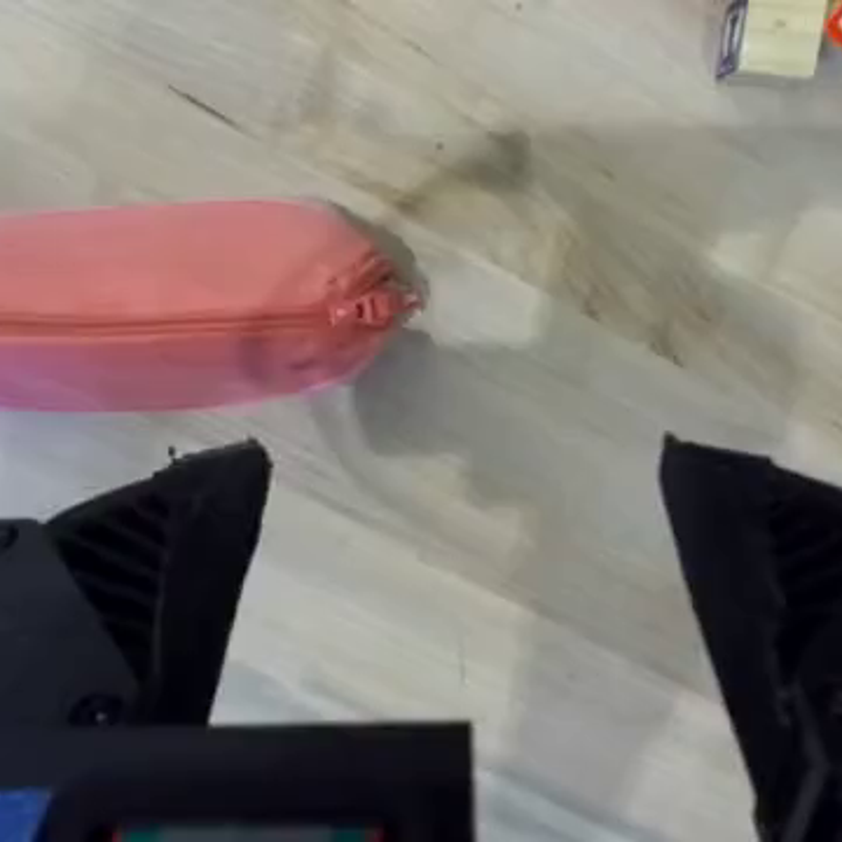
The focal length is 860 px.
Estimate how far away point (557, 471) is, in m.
0.398
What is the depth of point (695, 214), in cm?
37.2
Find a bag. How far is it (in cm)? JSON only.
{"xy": [192, 305], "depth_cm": 30.2}
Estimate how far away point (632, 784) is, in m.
0.436
